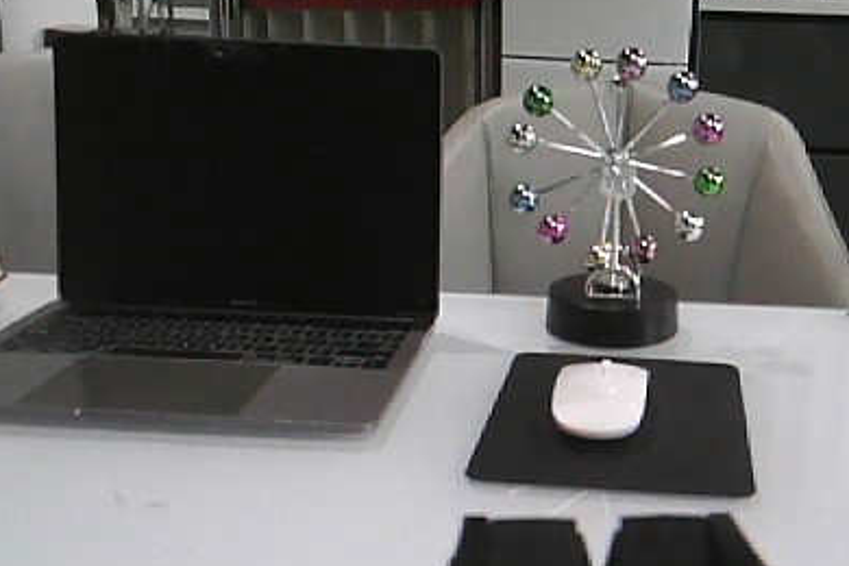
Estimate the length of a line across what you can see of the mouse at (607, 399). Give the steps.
Real span ~ 5.8 cm
Edge pixels: (551, 399), (645, 399)
Apparent span = 645 - 551 = 94 px
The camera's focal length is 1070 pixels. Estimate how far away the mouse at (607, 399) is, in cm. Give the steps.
Depth = focal length * real span / apparent span = 1070 * 5.8 / 94 = 66.0 cm
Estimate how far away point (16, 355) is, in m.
0.731
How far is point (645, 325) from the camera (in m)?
0.817
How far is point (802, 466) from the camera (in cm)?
63.1
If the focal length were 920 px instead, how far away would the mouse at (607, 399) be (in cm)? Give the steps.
Depth = focal length * real span / apparent span = 920 * 5.8 / 94 = 56.8 cm
